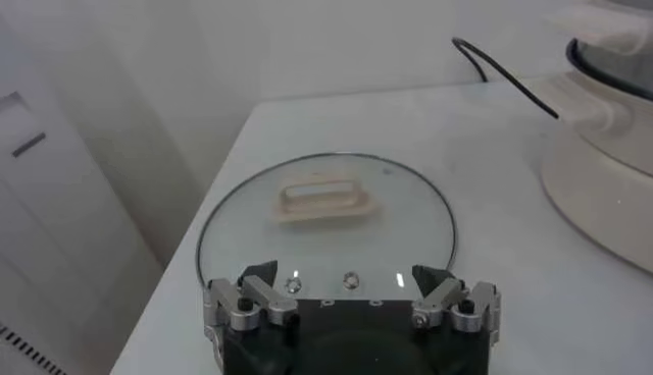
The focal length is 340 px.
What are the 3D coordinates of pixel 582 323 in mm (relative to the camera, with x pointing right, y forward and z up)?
(202, 265, -107)

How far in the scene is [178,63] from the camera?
0.632 m

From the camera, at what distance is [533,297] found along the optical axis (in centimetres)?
28.8

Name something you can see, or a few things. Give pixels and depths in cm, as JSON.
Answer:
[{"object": "lid", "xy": [327, 219], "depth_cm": 38.2}]

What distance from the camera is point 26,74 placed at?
49.7 centimetres

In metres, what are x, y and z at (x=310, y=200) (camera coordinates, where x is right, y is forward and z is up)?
(-0.018, 0.353, -0.012)

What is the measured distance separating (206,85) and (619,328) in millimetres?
688

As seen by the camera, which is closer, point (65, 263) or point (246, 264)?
point (246, 264)

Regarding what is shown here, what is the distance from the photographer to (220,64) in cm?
63.3

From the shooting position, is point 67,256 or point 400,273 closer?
point 400,273

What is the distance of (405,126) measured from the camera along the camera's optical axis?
0.542 metres

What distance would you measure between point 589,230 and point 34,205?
722 millimetres

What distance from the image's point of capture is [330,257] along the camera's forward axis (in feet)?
1.110

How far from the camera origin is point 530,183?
40.3 cm

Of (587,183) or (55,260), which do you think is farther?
(55,260)

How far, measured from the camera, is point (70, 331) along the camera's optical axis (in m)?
0.560

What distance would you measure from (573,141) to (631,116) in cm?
7.3

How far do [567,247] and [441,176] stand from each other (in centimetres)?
15.7
